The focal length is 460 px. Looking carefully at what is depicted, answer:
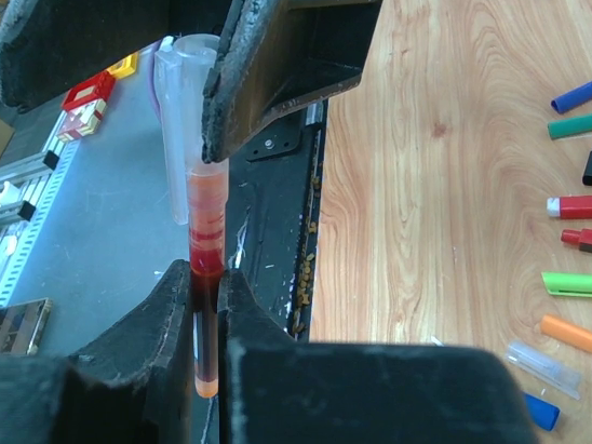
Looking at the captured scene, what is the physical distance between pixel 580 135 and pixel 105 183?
22.92 inches

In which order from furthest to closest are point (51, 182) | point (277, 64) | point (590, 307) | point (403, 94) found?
point (51, 182), point (403, 94), point (590, 307), point (277, 64)

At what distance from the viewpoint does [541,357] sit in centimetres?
31.4

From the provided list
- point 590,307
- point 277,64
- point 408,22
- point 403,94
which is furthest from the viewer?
point 408,22

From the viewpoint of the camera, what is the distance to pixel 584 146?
0.386 m

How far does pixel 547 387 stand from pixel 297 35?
29.1 centimetres

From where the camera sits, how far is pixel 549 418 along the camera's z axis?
11.46 inches

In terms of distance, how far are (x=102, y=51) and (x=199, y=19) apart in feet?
0.168

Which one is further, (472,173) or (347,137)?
(347,137)

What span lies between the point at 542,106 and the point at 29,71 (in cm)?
43.1

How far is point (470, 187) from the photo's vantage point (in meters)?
0.408

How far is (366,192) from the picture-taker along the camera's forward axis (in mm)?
452

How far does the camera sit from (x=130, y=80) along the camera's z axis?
82.6 centimetres

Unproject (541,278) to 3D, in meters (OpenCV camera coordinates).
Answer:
(0.167, 0.039, 0.347)

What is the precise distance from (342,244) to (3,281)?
546 millimetres

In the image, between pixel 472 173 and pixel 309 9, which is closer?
pixel 309 9

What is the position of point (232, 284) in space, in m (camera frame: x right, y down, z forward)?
(-0.017, 0.016, 0.119)

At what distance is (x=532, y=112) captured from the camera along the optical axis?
1.383ft

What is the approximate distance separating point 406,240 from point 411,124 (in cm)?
13.0

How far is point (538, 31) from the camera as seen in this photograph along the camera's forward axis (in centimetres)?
46.6

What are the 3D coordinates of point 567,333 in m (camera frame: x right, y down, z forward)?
(0.167, 0.069, 0.315)

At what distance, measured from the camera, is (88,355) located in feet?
0.235

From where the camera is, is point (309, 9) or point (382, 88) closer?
point (309, 9)
